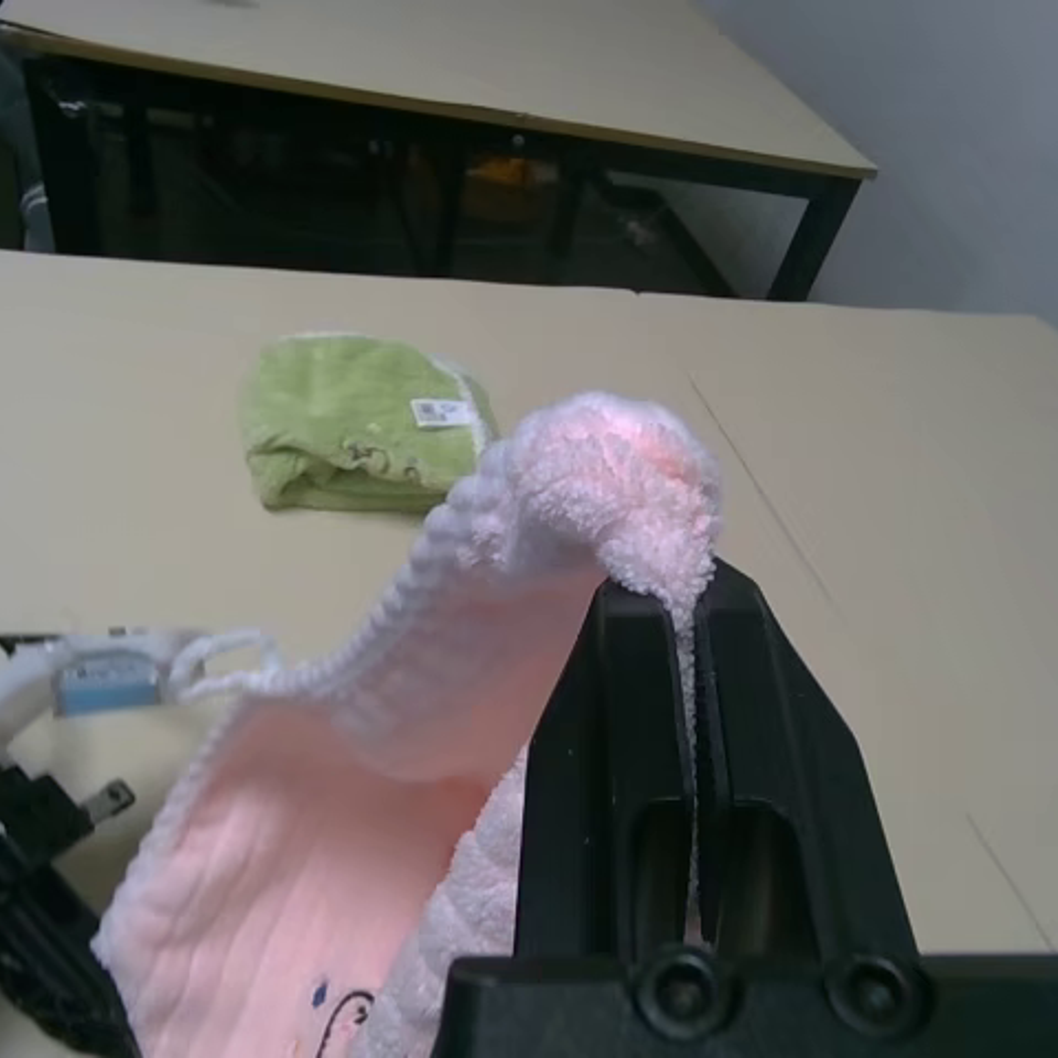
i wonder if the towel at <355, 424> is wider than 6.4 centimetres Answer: yes
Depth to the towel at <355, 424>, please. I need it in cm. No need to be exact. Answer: 51 centimetres
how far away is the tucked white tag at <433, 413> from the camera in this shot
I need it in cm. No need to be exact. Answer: 53 centimetres
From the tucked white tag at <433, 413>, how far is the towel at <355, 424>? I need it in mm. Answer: 50 millimetres
